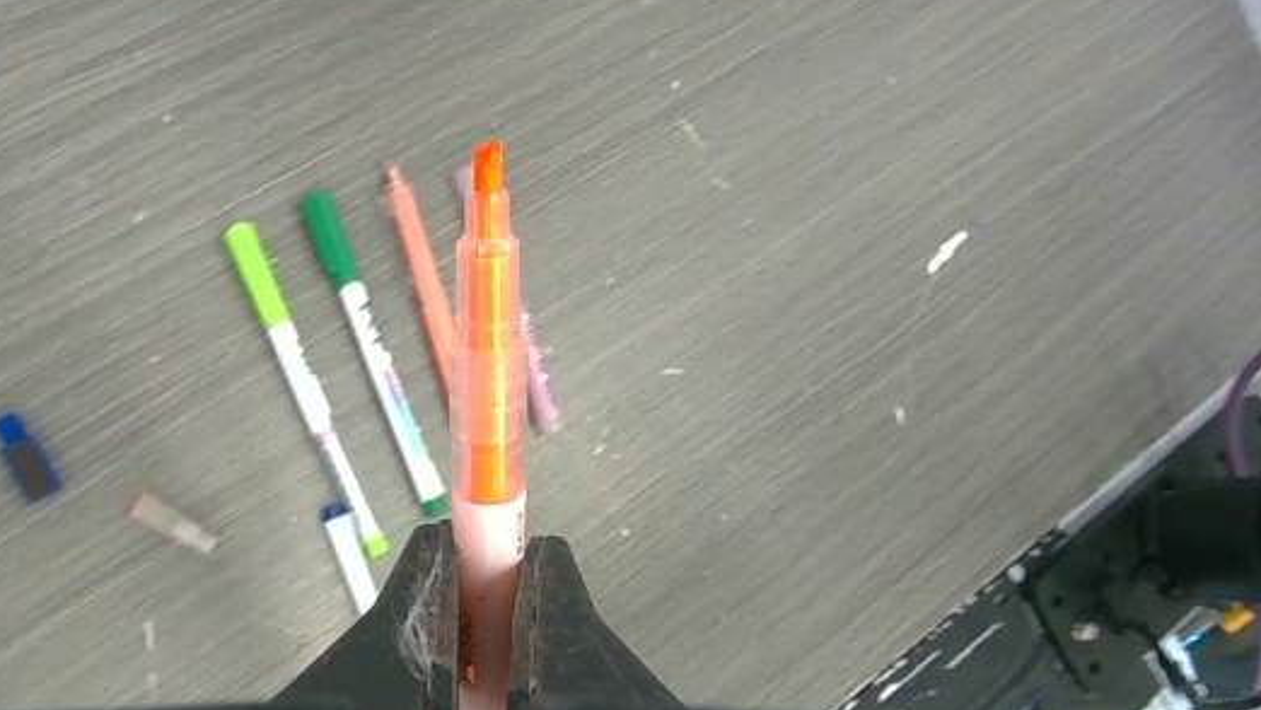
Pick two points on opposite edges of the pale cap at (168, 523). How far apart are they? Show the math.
Real span: about 3.3 cm
Opposite edges: (136, 503), (212, 550)
Span in the image = sqrt((212 - 136)^2 + (550 - 503)^2) = 89 px
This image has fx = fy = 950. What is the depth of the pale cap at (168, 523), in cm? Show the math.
Distance = focal length * real span / span in the image = 950 * 3.3 / 89 = 35.2 cm
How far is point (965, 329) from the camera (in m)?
0.48
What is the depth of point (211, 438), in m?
0.37
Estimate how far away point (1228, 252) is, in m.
0.54
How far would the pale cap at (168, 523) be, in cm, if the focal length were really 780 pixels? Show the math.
Distance = focal length * real span / span in the image = 780 * 3.3 / 89 = 28.9 cm
